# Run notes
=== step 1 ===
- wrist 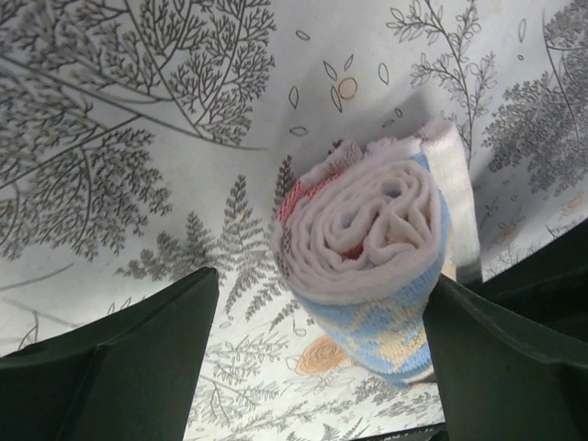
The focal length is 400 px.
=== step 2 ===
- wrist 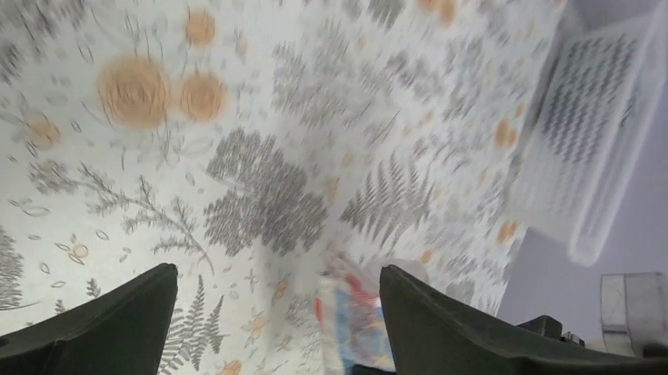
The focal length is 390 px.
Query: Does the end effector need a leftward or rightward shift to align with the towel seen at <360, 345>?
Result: right
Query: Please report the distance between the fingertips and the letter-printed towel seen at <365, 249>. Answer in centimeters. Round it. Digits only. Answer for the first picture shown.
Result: 3
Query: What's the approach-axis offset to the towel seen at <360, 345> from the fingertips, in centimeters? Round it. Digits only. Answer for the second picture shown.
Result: 3
